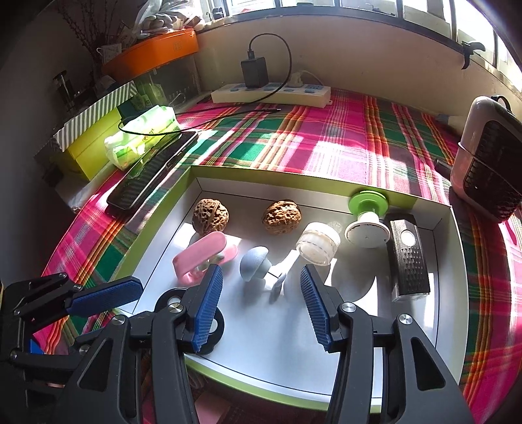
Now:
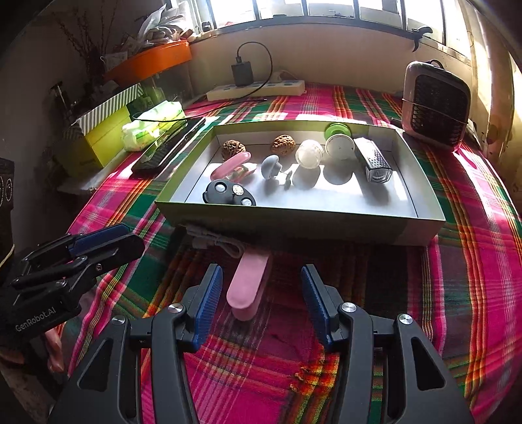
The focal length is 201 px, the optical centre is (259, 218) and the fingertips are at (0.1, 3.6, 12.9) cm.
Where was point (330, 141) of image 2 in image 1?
[354, 227]
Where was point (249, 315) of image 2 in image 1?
out of view
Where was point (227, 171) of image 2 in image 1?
[191, 265]
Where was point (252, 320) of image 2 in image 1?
out of view
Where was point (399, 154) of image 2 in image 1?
[446, 246]
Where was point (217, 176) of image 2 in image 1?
[178, 269]
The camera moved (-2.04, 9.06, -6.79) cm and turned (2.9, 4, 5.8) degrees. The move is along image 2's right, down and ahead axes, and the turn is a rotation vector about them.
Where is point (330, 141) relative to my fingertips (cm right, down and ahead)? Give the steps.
In image 1: (354, 227)
Lens distortion: too large to triangulate
Depth by eye ≈ 19.8 cm
Right of the camera ≈ 7.7 cm
Down from the camera ≈ -8.4 cm
From the fingertips = (right, down, depth) - fingertips = (7.7, -8.4, 19.8) - (0.1, 3.6, 12.9) = (7.6, -12.0, 6.9) cm
If I closed now, would that point be between the fingertips? no
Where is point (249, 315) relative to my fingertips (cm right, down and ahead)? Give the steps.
In image 1: out of view, so can't triangulate
Depth by eye ≈ 11.5 cm
Right of the camera ≈ -0.6 cm
Down from the camera ≈ 6.0 cm
From the fingertips = (right, down, depth) - fingertips = (-0.6, 6.0, 11.5) - (0.1, 3.6, 12.9) = (-0.7, 2.4, -1.4) cm
If I closed now, would that point be between the fingertips? no
